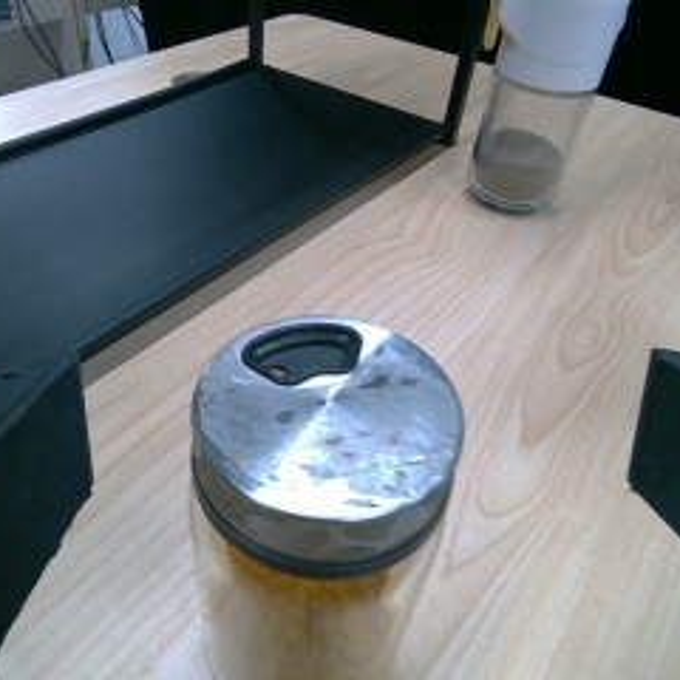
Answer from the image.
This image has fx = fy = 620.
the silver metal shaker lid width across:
0.054 metres
